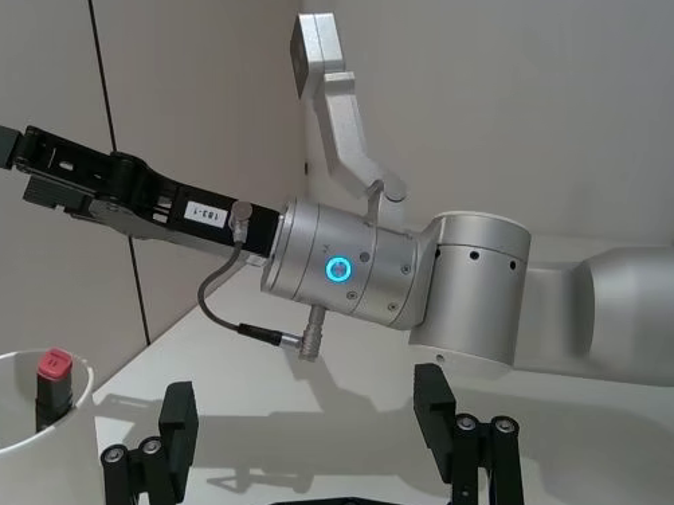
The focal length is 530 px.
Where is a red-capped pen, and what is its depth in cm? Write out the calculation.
Pixel: (53, 380)
Edges: (36, 390), (71, 390)
Span in the image = 71 - 36 = 35 px
Actual span ≈ 1.5 cm
Depth = focal length * actual span / span in the image = 530 * 1.5 / 35 = 22.7 cm
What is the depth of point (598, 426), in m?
0.400
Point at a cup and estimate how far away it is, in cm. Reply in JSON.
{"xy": [2, 485], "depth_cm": 24.2}
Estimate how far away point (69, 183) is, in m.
0.249
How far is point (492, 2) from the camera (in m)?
0.639
